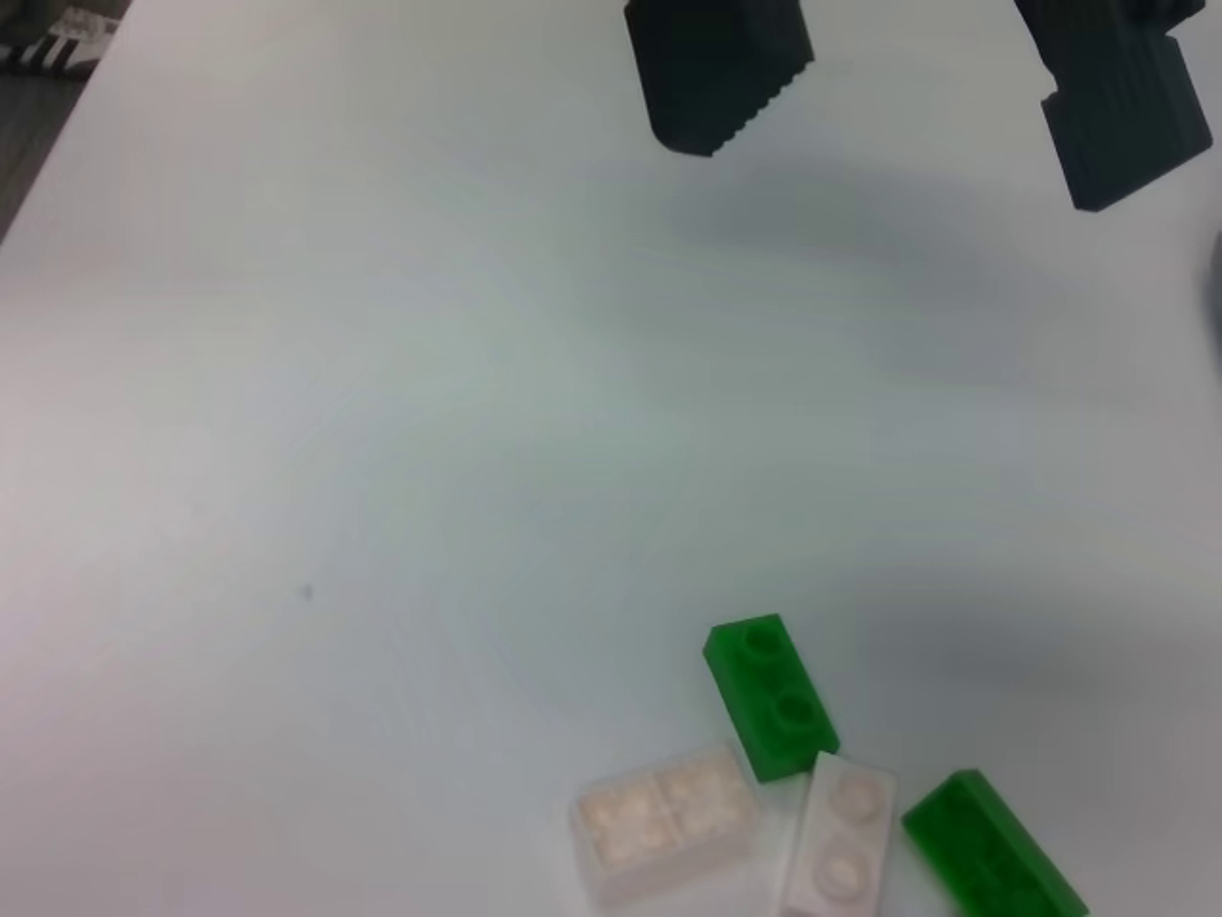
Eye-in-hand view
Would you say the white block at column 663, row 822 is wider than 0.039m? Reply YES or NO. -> NO
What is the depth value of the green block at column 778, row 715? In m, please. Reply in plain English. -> From the look of it, the green block at column 778, row 715 is 0.226m from the camera.
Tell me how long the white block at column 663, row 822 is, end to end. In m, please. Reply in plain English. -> The object referred to as the white block at column 663, row 822 is roughly 0.036m long.
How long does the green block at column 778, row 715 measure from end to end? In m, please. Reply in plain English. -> The longest visible dimension of the green block at column 778, row 715 is 0.032m.
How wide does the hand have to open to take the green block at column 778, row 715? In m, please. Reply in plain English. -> For the green block at column 778, row 715, the width is 0.018m.
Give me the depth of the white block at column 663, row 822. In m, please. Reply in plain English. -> The white block at column 663, row 822 has a depth from the camera of 0.215m.
